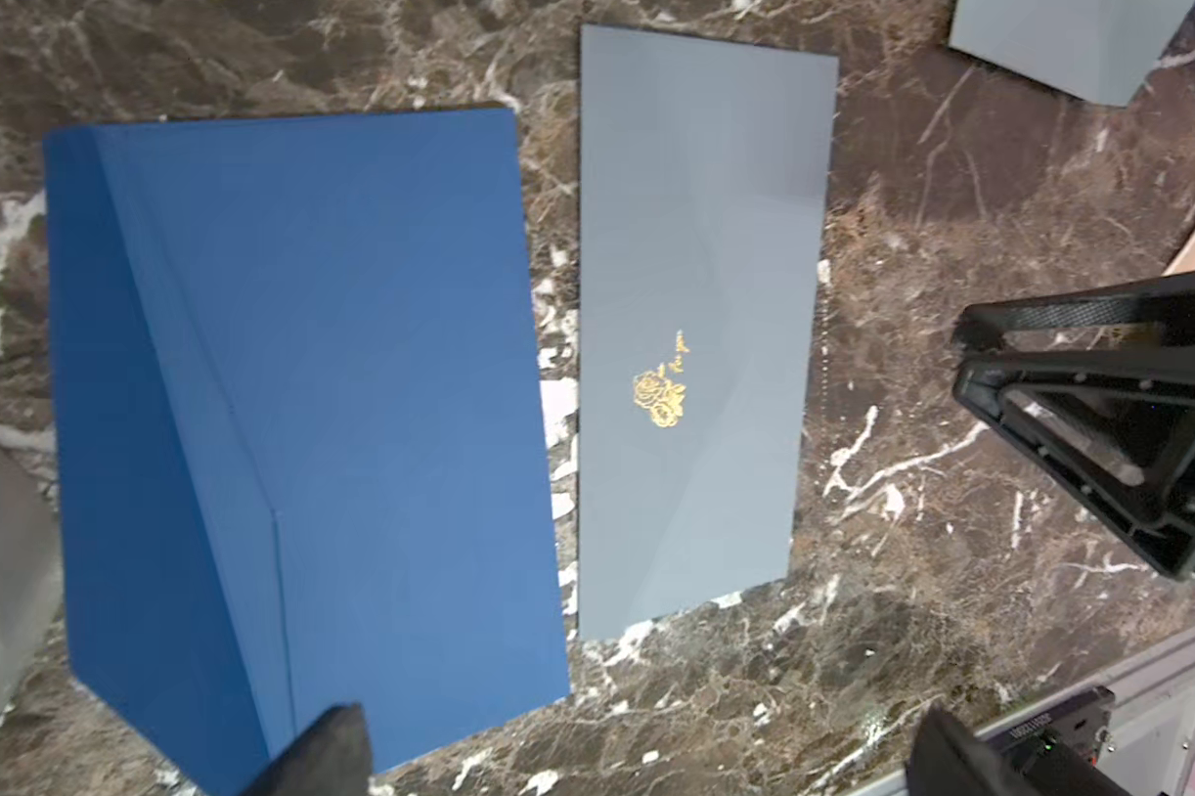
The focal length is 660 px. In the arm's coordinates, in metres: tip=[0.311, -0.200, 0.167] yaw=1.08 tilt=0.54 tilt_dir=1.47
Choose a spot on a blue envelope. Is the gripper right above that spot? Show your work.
Blue envelope: at (310, 417)
Where the gripper would land: (423, 418)
Offset right in the image ≈ -0.034 m
Offset up in the image ≈ 0.006 m
Image right, in the arm's axes = (cos(yaw), sin(yaw)) = (cos(1.08), sin(1.08)) = (0.471, 0.882)
Image up, in the arm's axes = (-sin(yaw), cos(yaw)) = (-0.882, 0.471)
Move = offset right × image right + offset up × image up = -0.034 × (0.471, 0.882) + 0.006 × (-0.882, 0.471) = (-0.021, -0.027) m
Target = tip + move = (0.311, -0.200) + (-0.021, -0.027) = (0.290, -0.227) m
Distance to move = √((-0.021)² + (-0.027)²) = 0.034 m
Lined up (within 0.02 m)? 0.034 ≥ 0.02, so no
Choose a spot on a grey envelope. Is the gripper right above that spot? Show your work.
Grey envelope: at (695, 336)
Where the gripper would land: (423, 418)
Offset right in the image ≈ 0.106 m
Offset up in the image ≈ 0.016 m
Image right, in the arm's axes = (cos(yaw), sin(yaw)) = (cos(1.08), sin(1.08)) = (0.471, 0.882)
Image up, in the arm's axes = (-sin(yaw), cos(yaw)) = (-0.882, 0.471)
Move = offset right × image right + offset up × image up = 0.106 × (0.471, 0.882) + 0.016 × (-0.882, 0.471) = (0.036, 0.101) m
Target = tip + move = (0.311, -0.200) + (0.036, 0.101) = (0.347, -0.099) m
Distance to move = √(0.036² + 0.101²) = 0.107 m
Lined up (within 0.02 m)? 0.107 ≥ 0.02, so no
